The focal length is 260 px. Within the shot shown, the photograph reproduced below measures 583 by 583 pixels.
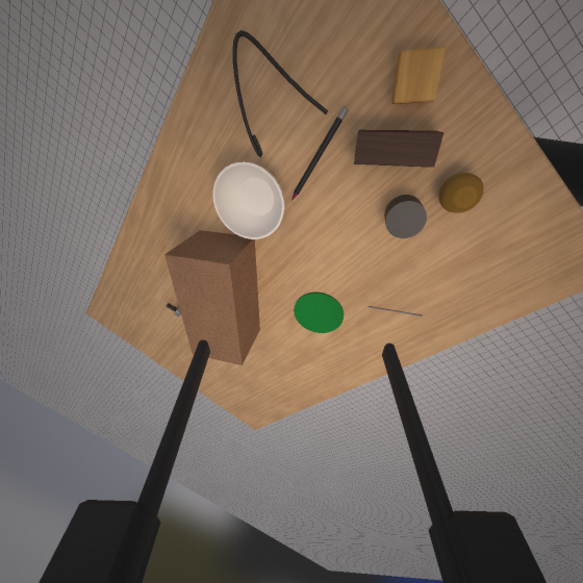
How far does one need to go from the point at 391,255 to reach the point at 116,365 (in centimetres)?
263.2

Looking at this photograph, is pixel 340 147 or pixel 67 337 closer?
pixel 340 147

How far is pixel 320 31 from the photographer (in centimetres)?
26.5

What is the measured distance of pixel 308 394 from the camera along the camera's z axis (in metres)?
0.61

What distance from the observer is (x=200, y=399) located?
88.18 inches

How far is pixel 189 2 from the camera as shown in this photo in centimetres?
83.5

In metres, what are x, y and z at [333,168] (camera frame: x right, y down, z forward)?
(0.054, -0.157, 0.332)

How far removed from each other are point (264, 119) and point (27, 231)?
2.06m

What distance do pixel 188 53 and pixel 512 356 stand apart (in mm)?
1871

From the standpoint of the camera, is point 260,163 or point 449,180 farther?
point 260,163

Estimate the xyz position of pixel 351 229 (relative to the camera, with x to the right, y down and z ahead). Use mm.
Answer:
(85, -88, 369)

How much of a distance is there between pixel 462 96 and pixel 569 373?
1.62 meters

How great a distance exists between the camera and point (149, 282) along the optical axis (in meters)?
0.53

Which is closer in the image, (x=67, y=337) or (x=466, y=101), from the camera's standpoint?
(x=466, y=101)

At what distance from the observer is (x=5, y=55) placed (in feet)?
3.49

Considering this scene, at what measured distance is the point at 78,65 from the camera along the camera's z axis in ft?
3.33

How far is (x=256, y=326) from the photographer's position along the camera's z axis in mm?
498
